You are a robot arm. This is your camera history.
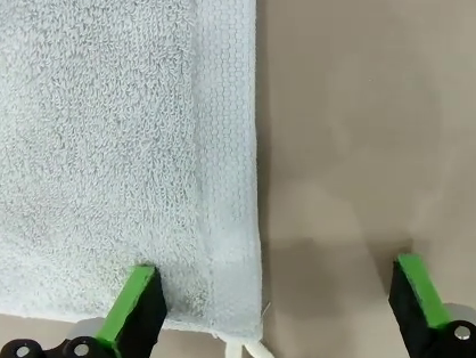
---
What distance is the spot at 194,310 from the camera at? 14.9 cm
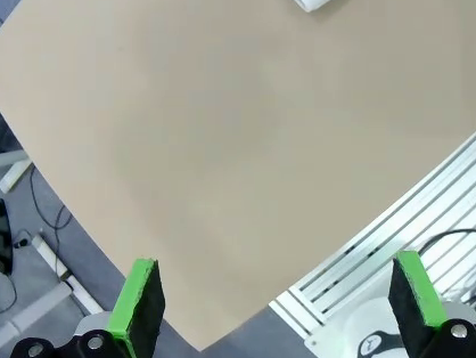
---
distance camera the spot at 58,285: 155.3 cm
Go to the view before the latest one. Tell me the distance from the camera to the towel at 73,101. 12.3 cm
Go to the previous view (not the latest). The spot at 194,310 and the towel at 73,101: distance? 8.6 cm
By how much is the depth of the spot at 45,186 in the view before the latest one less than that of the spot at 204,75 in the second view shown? 38.9 cm
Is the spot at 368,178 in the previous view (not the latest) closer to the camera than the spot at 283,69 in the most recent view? yes
